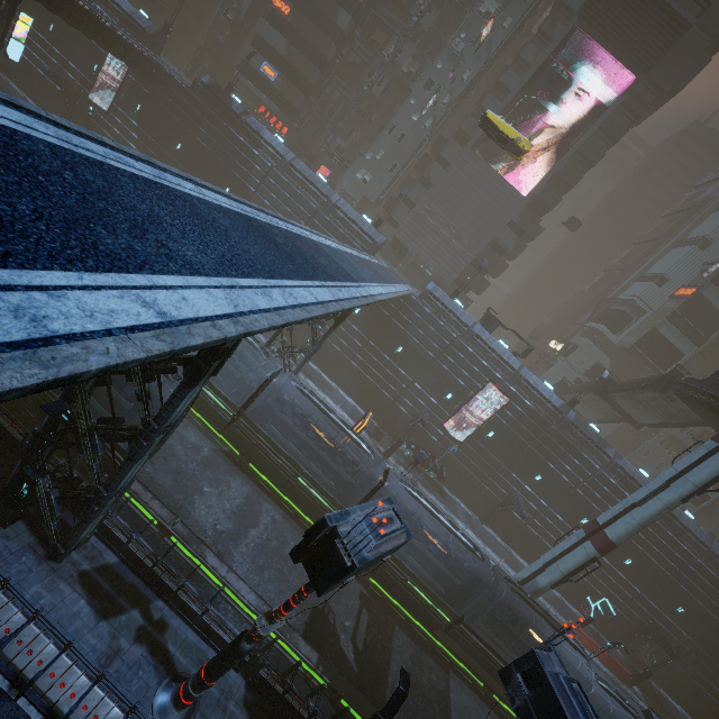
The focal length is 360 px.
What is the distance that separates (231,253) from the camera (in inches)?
266

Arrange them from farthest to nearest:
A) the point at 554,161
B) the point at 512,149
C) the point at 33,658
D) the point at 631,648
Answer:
the point at 554,161 → the point at 631,648 → the point at 512,149 → the point at 33,658

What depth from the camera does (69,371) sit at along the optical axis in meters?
2.48

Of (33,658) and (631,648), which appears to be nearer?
(33,658)

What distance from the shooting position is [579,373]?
50125 millimetres

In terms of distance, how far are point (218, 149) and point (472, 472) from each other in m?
40.6

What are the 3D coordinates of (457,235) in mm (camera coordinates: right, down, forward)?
(11570, -14611, 42312)

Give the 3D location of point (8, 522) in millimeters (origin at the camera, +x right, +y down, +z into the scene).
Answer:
(-10948, 5097, 11211)

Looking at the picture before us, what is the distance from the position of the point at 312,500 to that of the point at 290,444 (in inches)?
135

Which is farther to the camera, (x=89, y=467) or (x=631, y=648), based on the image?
(x=631, y=648)

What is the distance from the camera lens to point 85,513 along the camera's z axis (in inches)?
420

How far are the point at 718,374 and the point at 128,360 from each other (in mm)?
35622

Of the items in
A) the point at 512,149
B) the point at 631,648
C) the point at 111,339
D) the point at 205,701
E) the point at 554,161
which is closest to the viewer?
the point at 111,339

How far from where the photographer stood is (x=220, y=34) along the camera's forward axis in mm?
43500

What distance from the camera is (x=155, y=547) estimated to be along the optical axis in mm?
14656

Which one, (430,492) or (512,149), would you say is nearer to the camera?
(512,149)

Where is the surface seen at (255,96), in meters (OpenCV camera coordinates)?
(-13.15, -33.34, 45.50)

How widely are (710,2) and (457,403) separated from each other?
41.7 meters

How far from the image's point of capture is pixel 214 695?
1174 cm

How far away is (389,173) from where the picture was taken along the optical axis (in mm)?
43969

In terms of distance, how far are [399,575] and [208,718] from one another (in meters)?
11.2

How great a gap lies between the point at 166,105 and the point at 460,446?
146ft

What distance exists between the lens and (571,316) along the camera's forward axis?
60625 millimetres
